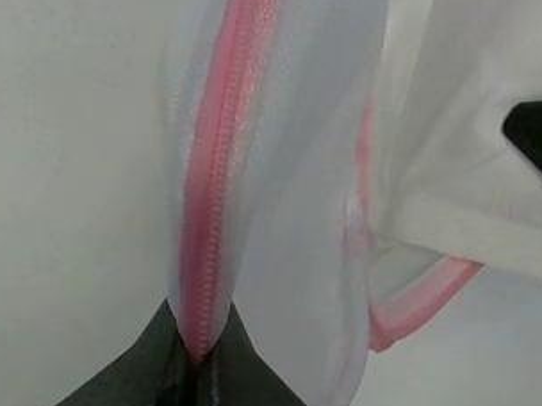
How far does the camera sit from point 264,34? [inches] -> Looks like 4.6 inches.
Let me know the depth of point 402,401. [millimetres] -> I'd say 420 millimetres.
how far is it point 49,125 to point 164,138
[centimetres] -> roughly 5.9 centimetres
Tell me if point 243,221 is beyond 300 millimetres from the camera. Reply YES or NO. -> NO
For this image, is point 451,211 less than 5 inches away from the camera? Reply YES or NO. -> NO
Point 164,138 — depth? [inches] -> Maybe 14.1 inches.
